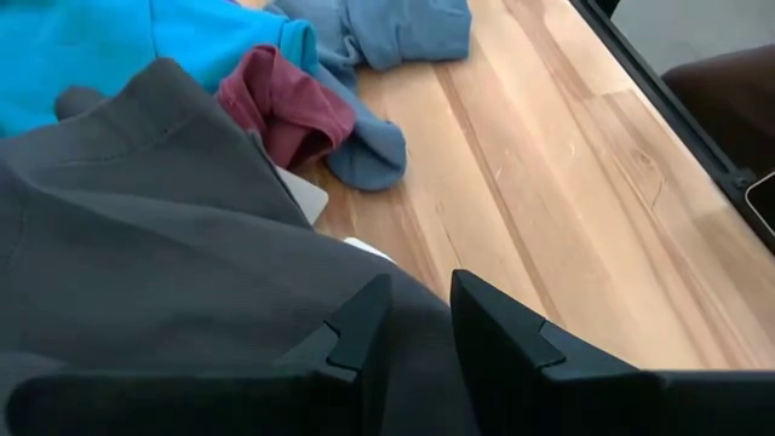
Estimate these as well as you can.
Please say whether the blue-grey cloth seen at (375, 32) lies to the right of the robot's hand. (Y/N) N
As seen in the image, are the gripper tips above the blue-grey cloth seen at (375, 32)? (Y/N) N.
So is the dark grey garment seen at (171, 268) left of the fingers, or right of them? The answer is left.
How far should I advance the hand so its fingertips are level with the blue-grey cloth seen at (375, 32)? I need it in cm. About 22.1 centimetres, forward only.
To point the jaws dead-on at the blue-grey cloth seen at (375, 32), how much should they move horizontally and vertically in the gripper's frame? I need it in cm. The gripper should go 2.2 centimetres to the left and 8.8 centimetres up.
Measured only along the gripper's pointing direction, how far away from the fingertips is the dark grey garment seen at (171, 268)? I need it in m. 0.021 metres or so.
